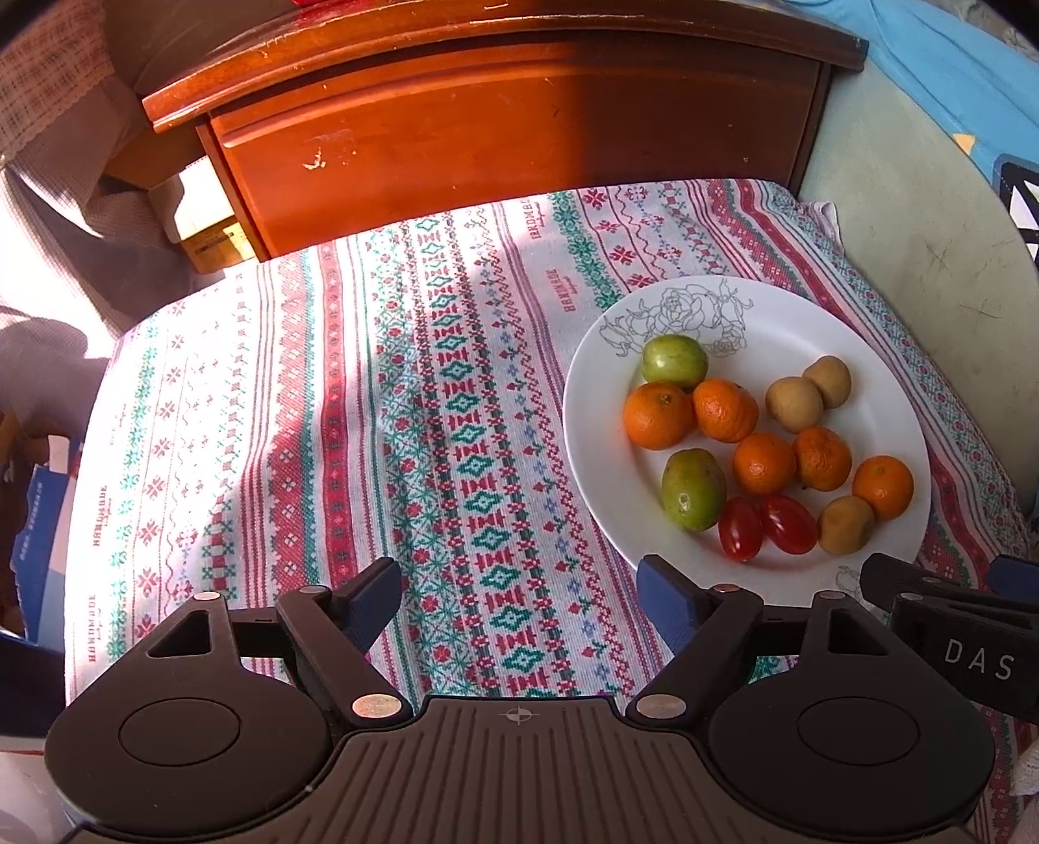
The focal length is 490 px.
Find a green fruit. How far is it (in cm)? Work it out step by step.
Pixel: (694, 479)
Opposite edges: (693, 448), (693, 530)
Size in pixels = 530 - 448 = 82 px
True size ≈ 3.4 cm
Depth = focal length · true size / size in pixels = 490 · 3.4 / 82 = 20.3 cm
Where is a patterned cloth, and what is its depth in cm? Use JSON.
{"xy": [355, 400], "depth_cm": 24.4}
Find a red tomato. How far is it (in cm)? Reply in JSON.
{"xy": [788, 520], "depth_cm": 18.3}
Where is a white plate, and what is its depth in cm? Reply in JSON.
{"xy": [759, 332], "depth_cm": 25.4}
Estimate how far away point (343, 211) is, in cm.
29.8
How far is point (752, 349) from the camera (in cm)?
24.9
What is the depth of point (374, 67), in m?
0.212
